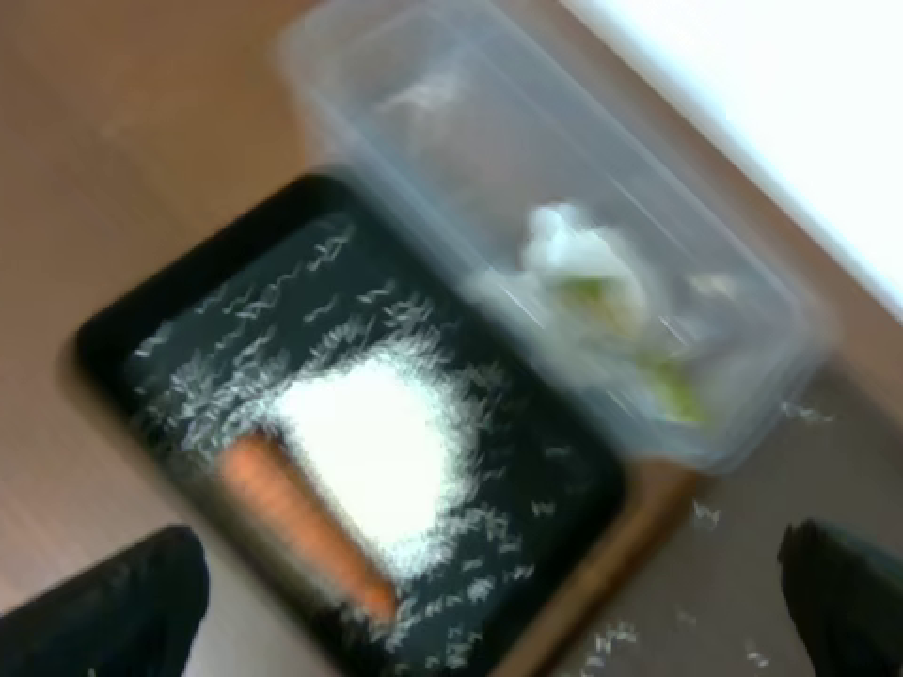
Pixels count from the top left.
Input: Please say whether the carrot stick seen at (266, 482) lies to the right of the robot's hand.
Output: no
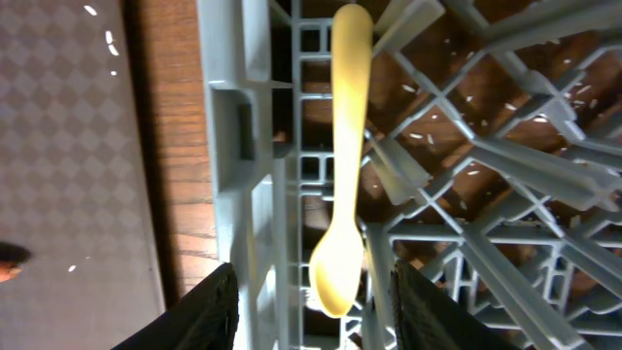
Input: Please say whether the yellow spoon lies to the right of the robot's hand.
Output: yes
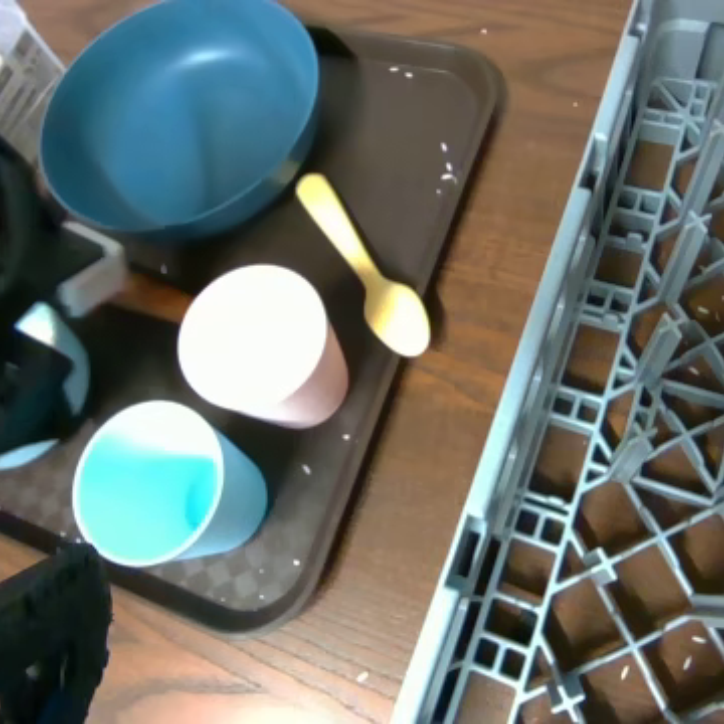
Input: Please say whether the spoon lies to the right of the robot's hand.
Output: no
